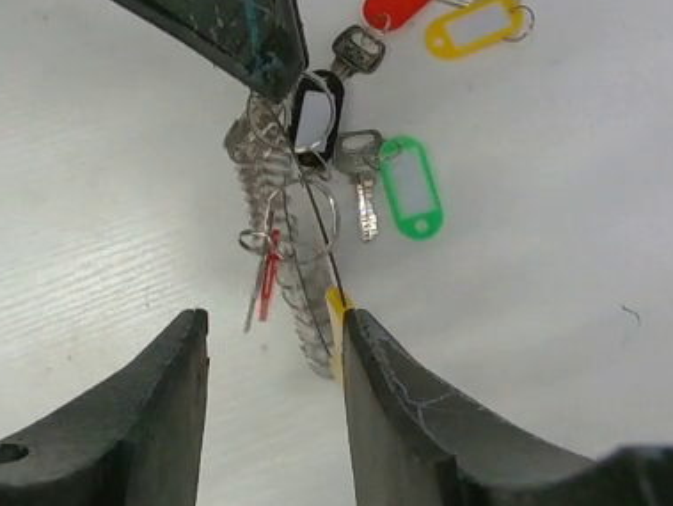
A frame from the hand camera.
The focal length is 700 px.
Looking through the camera, the point at 142,7 is about 154 millimetres away.
The point at 386,455 sits 88 millimetres from the camera.
From the point at 142,7 to the point at 393,253 it is 179 millimetres.
The estimated depth of the point at 393,253 from the camera is 310 millimetres.
Relative to the camera, the point at 130,25 sits at a depth of 329 millimetres.
Relative to the camera, the point at 135,251 sits at a depth of 305 millimetres.
Measured from the camera, the point at 471,139 is 324 millimetres away.
